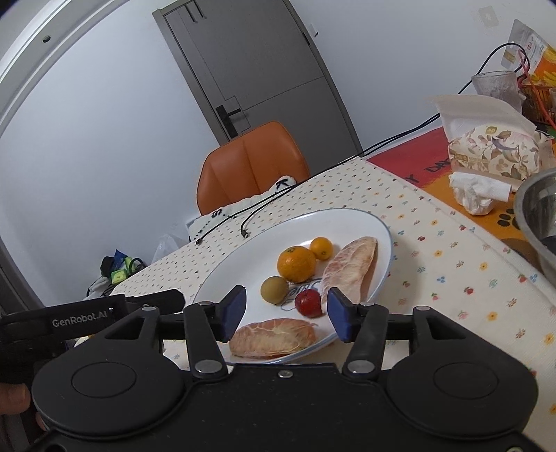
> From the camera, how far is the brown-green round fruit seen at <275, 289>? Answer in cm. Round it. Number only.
24
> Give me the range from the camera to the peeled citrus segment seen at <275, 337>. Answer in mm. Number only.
178
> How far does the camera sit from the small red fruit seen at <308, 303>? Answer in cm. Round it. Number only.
21
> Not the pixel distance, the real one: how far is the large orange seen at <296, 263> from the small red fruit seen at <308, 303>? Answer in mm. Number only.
51
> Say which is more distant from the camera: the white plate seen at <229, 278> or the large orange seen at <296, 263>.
white plate
